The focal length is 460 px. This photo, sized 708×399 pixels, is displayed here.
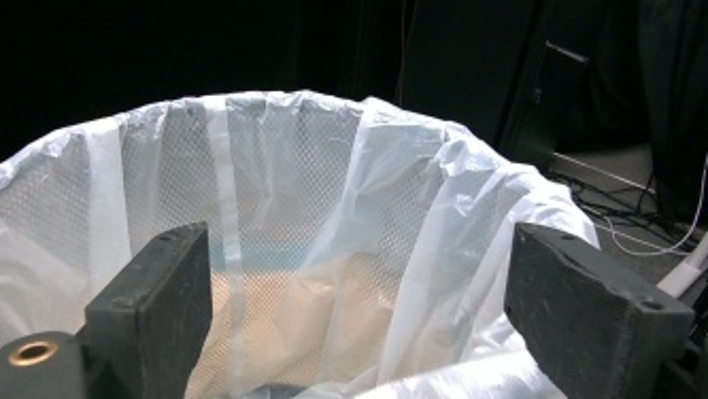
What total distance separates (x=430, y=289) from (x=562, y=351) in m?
0.191

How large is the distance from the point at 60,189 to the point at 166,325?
172 mm

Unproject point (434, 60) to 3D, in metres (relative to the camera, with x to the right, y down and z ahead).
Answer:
(0.258, -0.451, 1.547)

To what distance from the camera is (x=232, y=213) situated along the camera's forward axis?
0.297 metres

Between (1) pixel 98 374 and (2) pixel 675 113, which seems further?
(2) pixel 675 113

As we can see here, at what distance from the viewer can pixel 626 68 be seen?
1938 millimetres

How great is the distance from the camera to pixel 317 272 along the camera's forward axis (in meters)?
0.311

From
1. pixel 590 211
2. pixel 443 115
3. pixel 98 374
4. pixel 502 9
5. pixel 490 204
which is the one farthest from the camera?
pixel 590 211

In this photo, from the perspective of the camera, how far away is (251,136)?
28.1cm

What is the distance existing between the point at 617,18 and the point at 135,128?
210.6cm

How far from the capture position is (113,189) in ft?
0.759

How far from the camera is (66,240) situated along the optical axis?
0.210 metres

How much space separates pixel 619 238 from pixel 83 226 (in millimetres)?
2066

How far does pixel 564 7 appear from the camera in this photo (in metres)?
1.439

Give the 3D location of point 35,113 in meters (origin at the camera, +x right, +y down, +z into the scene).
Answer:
(-0.684, -0.185, 0.944)

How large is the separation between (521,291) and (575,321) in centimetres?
1.6

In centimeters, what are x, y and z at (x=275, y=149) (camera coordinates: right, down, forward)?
(-4.9, -3.1, 28.6)

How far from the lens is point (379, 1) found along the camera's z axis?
1455 millimetres

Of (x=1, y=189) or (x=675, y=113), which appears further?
(x=675, y=113)

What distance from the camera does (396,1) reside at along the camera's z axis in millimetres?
1453

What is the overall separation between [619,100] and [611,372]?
7.365 feet

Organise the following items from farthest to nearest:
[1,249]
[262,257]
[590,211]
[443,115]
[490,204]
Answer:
[590,211], [443,115], [262,257], [490,204], [1,249]

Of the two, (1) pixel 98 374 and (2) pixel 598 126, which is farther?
(2) pixel 598 126
